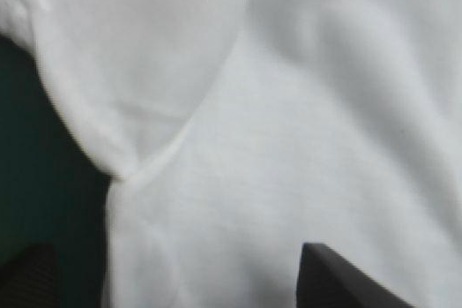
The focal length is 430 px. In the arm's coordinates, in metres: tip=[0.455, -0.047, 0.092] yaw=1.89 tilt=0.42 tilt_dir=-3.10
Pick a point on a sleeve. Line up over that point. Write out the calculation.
Sleeve: at (130, 44)
Going straight down, the gripper lands at: (176, 264)
Error right in the picture ≈ -0.012 m
Error up in the picture ≈ 0.066 m
Picture right, in the arm's axes = (cos(yaw), sin(yaw)) = (cos(1.89), sin(1.89)) = (-0.314, 0.949)
Picture up, in the arm's axes = (-sin(yaw), cos(yaw)) = (-0.949, -0.314)
Move = error right · picture right + error up · picture up = -0.012 · (-0.314, 0.949) + 0.066 · (-0.949, -0.314) = (-0.059, -0.032) m
New position = tip + move = (0.455, -0.047) + (-0.059, -0.032) = (0.396, -0.079) m
Distance to move = √((-0.059)² + (-0.032)²) = 0.067 m
Lined up before moving (within 0.02 m)? 0.067 ≥ 0.02, so no
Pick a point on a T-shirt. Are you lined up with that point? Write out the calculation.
T-shirt: at (264, 112)
Going straight down, the gripper lands at: (176, 264)
Error right in the picture ≈ 0.030 m
Error up in the picture ≈ 0.046 m
Picture right, in the arm's axes = (cos(yaw), sin(yaw)) = (cos(1.89), sin(1.89)) = (-0.314, 0.949)
Picture up, in the arm's axes = (-sin(yaw), cos(yaw)) = (-0.949, -0.314)
Move = error right · picture right + error up · picture up = 0.030 · (-0.314, 0.949) + 0.046 · (-0.949, -0.314) = (-0.053, 0.014) m
New position = tip + move = (0.455, -0.047) + (-0.053, 0.014) = (0.402, -0.033) m
Distance to move = √((-0.053)² + 0.014²) = 0.055 m
Lined up (within 0.02 m)? 0.055 ≥ 0.02, so no
